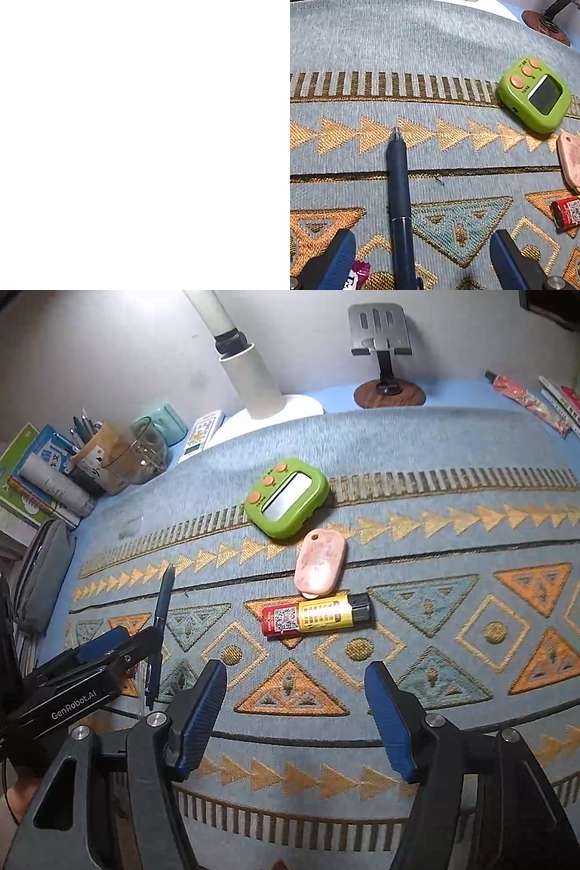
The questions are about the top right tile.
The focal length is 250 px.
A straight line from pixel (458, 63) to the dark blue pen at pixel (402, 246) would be 16.3 centimeters long.
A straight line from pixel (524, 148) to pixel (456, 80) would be 7.9 centimeters long.
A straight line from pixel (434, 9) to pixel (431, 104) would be 11.4 centimeters long.
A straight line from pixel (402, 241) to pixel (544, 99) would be 16.5 centimeters long.
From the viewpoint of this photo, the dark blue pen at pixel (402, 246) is 12.2 centimeters away.
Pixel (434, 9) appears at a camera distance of 22.8 centimeters.
